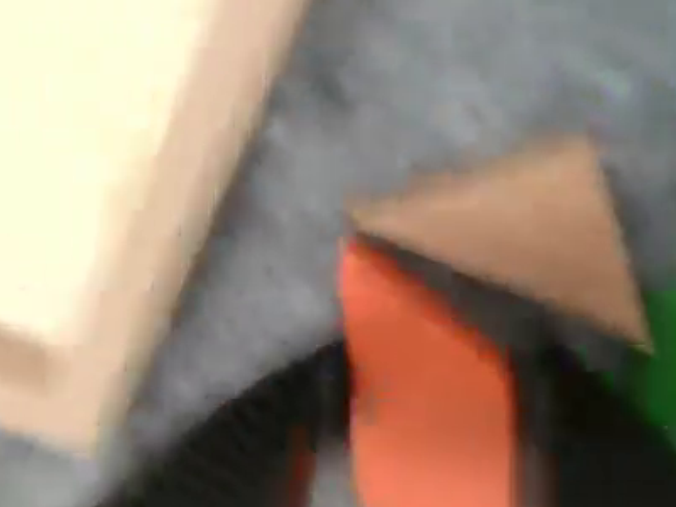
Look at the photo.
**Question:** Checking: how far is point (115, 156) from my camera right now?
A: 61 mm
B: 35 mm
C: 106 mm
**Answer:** C

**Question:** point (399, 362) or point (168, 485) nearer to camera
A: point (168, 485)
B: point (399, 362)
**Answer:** A

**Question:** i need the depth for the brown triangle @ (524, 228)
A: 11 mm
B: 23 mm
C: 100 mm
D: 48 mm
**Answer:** C

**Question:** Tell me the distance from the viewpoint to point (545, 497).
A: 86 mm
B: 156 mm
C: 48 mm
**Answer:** A

